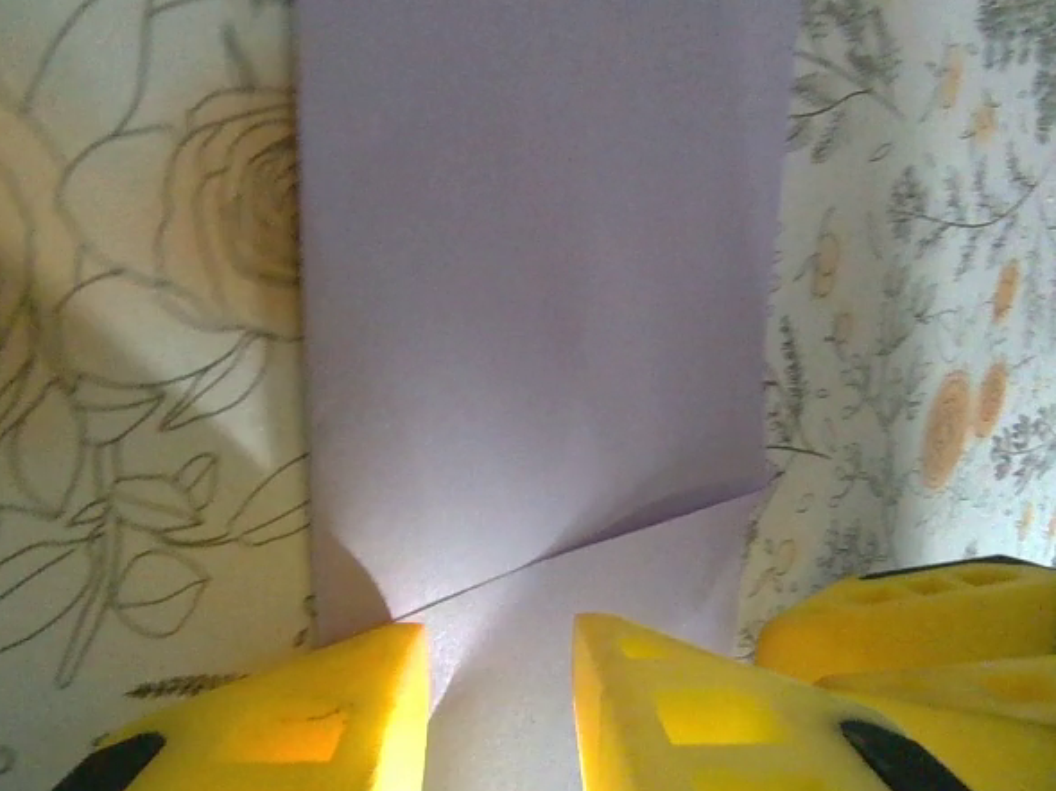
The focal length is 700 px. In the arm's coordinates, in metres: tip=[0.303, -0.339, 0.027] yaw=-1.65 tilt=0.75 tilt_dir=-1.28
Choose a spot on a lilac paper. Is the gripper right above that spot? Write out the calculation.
Lilac paper: at (544, 147)
Where the gripper would land: (460, 626)
Error right in the picture ≈ 0.015 m
Error up in the picture ≈ 0.065 m
Picture right, in the arm's axes = (cos(yaw), sin(yaw)) = (cos(-1.65), sin(-1.65)) = (-0.079, -0.997)
Picture up, in the arm's axes = (-sin(yaw), cos(yaw)) = (0.997, -0.079)
Move = error right × picture right + error up × picture up = 0.015 × (-0.079, -0.997) + 0.065 × (0.997, -0.079) = (0.064, -0.020) m
New position = tip + move = (0.303, -0.339) + (0.064, -0.020) = (0.367, -0.359) m
Length of the move = √(0.064² + (-0.020)²) = 0.067 m
Lined up (within 0.02 m)? 0.067 ≥ 0.02, so no
